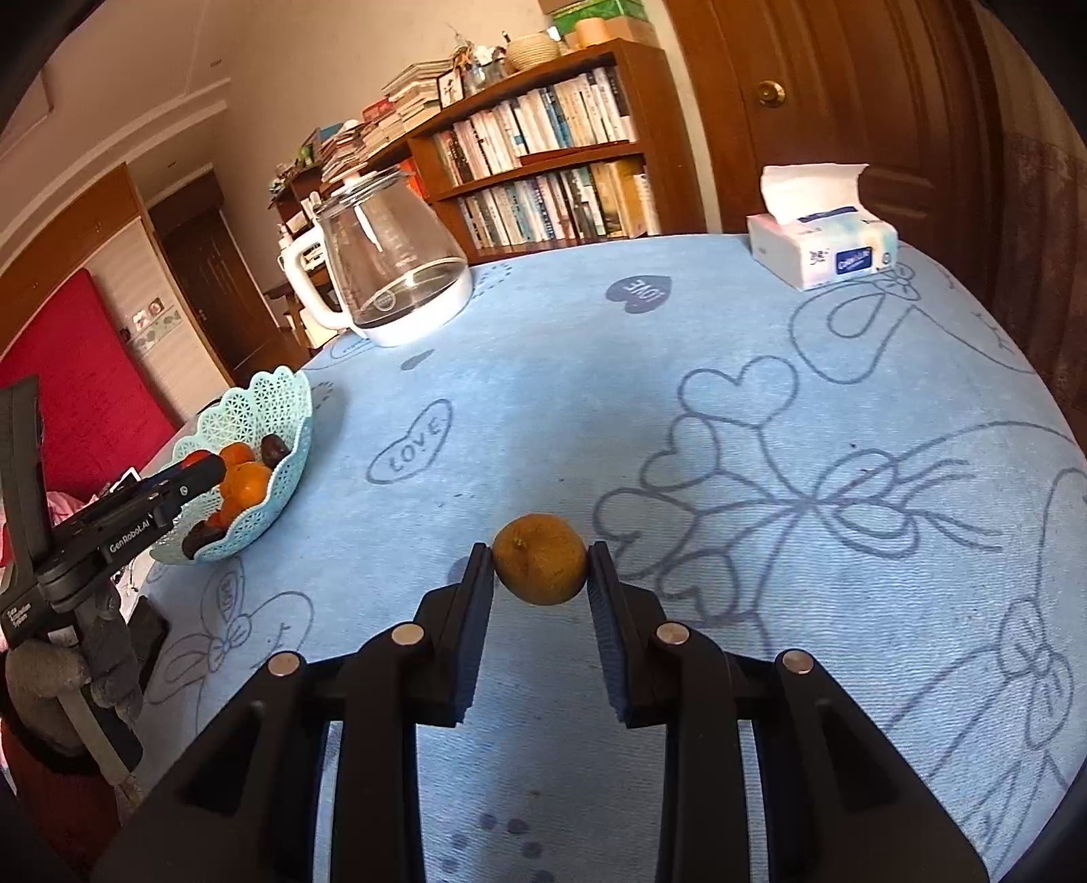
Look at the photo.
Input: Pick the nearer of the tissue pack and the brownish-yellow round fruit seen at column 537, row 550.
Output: The brownish-yellow round fruit.
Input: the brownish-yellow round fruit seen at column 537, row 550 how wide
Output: 2.6 cm.
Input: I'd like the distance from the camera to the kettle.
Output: 39.4 cm.
